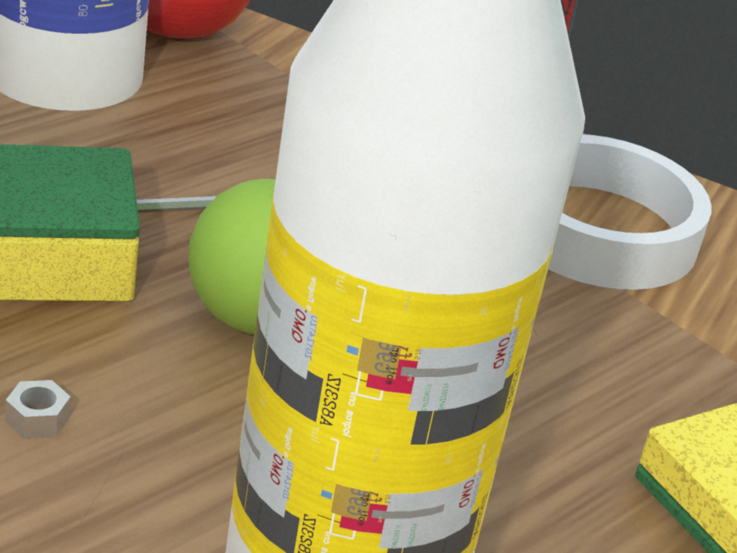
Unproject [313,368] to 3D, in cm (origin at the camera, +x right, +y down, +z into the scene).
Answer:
(-1.4, 2.4, 40.8)

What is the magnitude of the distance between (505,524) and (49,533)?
156mm

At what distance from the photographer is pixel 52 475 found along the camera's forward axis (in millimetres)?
530

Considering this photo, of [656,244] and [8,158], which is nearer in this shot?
[8,158]

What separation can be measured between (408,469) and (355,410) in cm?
2.4

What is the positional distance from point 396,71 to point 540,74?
3.5 centimetres

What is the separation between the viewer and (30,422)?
1.767ft

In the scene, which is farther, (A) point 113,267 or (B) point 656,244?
(B) point 656,244

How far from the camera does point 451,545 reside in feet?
1.469

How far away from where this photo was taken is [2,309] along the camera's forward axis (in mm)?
600

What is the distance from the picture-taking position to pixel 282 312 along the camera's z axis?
0.411 m

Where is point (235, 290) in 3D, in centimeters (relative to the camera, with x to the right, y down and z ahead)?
(-4.9, 0.5, 57.9)

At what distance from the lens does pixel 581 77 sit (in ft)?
7.450

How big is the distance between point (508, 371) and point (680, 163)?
68.29 inches

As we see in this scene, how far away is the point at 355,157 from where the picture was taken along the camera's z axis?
37.1 cm

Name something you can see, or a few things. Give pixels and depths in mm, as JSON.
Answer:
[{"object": "nut", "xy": [41, 418], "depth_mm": 539}]

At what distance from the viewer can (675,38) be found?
243.8 cm

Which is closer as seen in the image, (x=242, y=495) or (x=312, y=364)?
(x=312, y=364)
